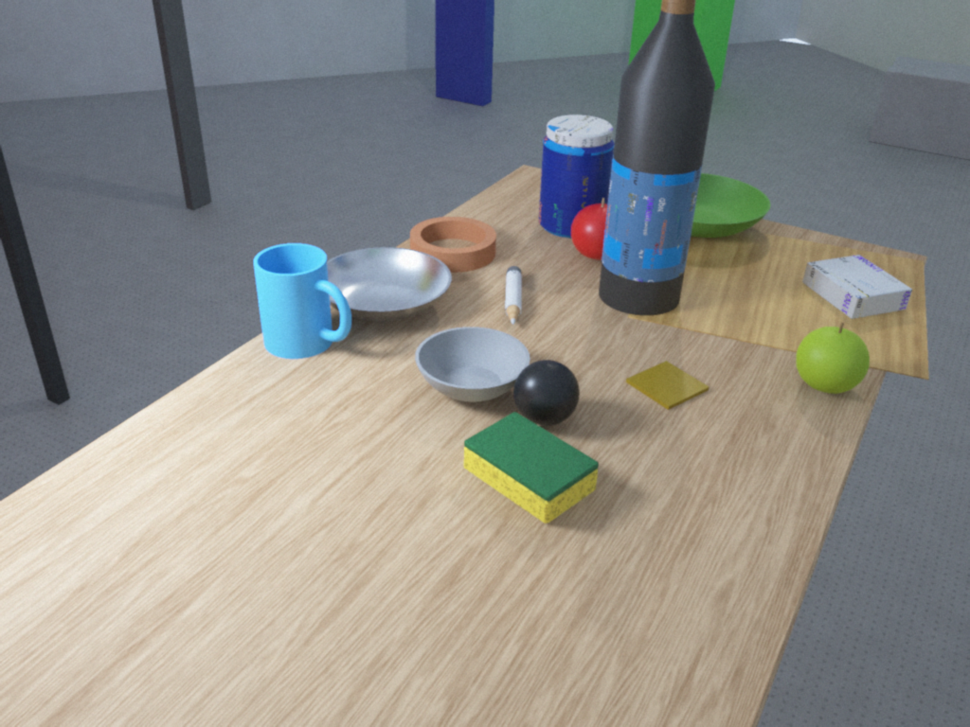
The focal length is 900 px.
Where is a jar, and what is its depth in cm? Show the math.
Location: (574, 169)
Edge pixels: (573, 220), (580, 115)
Size in the image = √((580 − 573)² + (220 − 115)²) = 105 px
Real size ≈ 12.4 cm
Depth = focal length × real size / size in the image = 900 × 12.4 / 105 = 106.3 cm
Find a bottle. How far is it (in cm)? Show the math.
Location: (656, 166)
Edge pixels: (614, 151), (702, 161)
Size in the image = √((702 − 614)² + (161 − 151)²) = 89 px
Real size ≈ 8.5 cm
Depth = focal length × real size / size in the image = 900 × 8.5 / 89 = 86.0 cm
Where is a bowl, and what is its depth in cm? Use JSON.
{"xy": [472, 363], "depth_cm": 85.1}
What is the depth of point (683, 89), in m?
0.817
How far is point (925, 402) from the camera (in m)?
2.102
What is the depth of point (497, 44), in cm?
447.2
